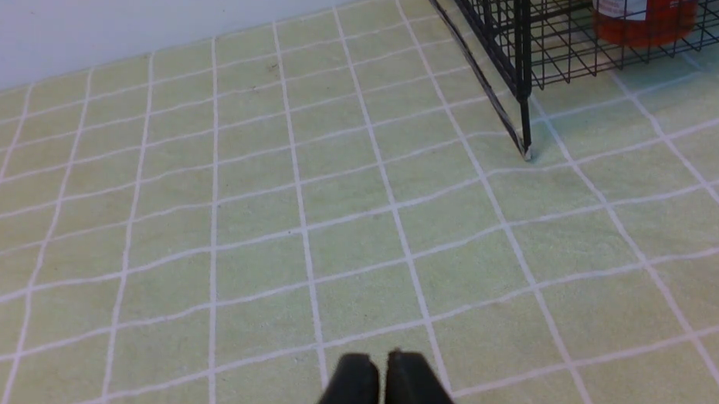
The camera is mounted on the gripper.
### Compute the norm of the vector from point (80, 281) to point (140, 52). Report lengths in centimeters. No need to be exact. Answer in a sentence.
The segment joining point (80, 281) and point (140, 52) has a length of 26 centimeters.

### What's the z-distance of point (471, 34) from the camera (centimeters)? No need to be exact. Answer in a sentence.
The estimated depth of point (471, 34) from the camera is 49 centimeters.

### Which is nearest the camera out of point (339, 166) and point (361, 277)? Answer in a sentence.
Of point (339, 166) and point (361, 277), nearest the camera position is point (361, 277).

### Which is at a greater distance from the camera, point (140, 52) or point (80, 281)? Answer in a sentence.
Given point (140, 52) and point (80, 281), the farther one from the lens is point (140, 52).

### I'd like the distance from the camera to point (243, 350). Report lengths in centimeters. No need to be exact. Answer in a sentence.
Point (243, 350) lies at roughly 31 centimeters from the camera.

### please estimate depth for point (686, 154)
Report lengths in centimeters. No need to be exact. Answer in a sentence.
The range from the camera to point (686, 154) is 35 centimeters.

